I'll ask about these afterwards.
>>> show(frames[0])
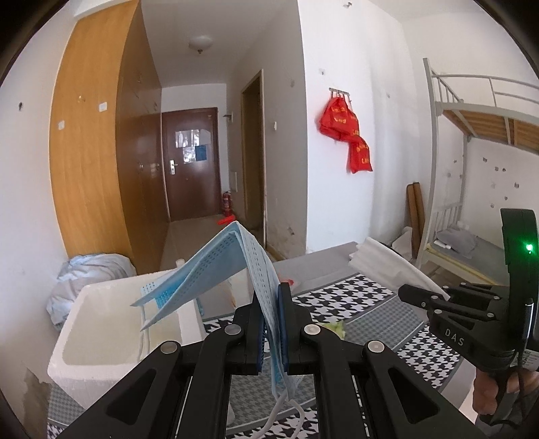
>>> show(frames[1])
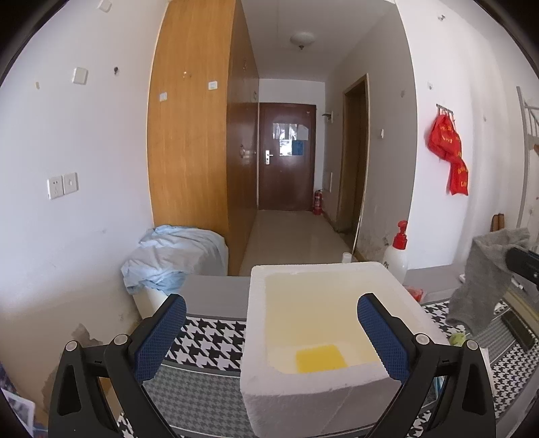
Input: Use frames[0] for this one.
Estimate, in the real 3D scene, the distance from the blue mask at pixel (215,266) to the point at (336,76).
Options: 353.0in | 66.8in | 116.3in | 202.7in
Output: 66.8in
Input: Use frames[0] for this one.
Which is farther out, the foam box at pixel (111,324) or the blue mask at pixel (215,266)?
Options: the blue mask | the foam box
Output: the foam box
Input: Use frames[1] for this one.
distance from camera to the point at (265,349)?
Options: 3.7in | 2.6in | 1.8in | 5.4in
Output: 5.4in
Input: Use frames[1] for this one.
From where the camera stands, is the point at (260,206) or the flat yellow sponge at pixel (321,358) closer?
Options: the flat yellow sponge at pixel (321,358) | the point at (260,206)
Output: the flat yellow sponge at pixel (321,358)
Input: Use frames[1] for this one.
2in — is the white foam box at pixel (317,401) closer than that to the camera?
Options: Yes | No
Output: No
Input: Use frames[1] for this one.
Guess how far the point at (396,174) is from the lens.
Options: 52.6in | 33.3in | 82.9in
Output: 52.6in
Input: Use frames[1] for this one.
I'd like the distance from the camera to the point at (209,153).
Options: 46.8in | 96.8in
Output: 46.8in
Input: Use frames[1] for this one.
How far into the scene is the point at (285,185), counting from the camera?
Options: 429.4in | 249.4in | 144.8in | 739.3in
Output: 144.8in
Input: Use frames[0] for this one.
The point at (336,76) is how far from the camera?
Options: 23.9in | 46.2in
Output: 46.2in
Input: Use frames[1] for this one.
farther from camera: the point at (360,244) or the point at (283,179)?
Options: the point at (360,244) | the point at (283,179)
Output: the point at (283,179)
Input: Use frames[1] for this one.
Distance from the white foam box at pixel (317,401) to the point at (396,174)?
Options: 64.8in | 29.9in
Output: 64.8in
